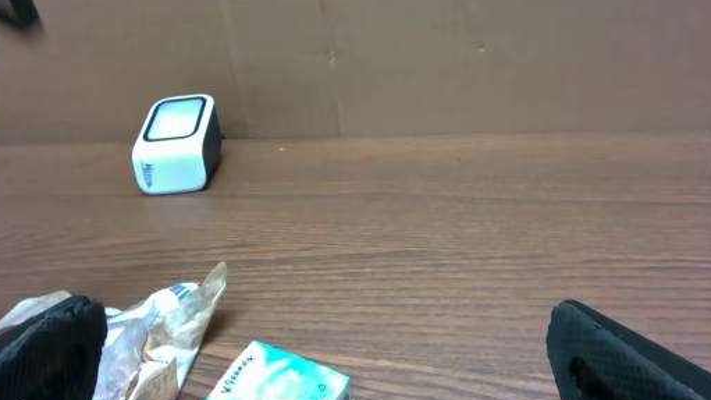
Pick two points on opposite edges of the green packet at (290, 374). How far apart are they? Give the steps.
Real size ≈ 7.5 cm
Edges: (224, 374), (345, 374)
Size in the image = 345 − 224 = 121 px
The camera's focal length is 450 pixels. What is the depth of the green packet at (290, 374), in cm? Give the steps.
Distance from the camera = focal length × real size ÷ size in the image = 450 × 7.5 ÷ 121 = 27.9 cm
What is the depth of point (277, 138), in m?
0.689
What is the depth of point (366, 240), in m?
0.424
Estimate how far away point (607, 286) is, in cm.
33.5
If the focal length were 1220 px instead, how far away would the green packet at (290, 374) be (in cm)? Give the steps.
Distance from the camera = focal length × real size ÷ size in the image = 1220 × 7.5 ÷ 121 = 75.6 cm
